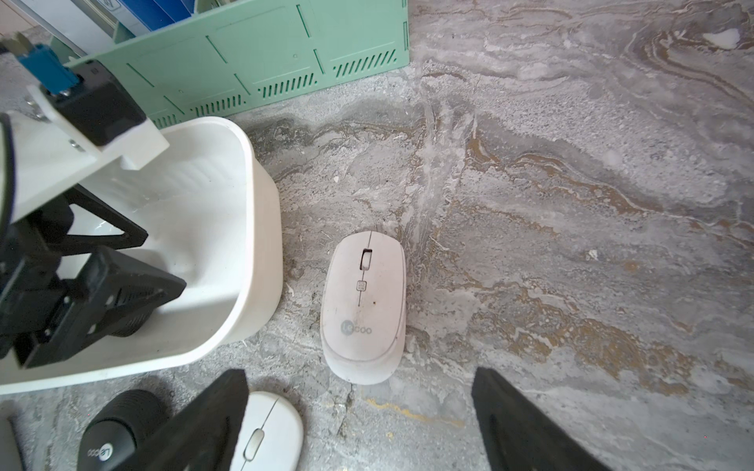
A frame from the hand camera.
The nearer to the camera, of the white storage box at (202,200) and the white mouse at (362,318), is the white mouse.
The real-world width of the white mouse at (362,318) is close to 6 cm.
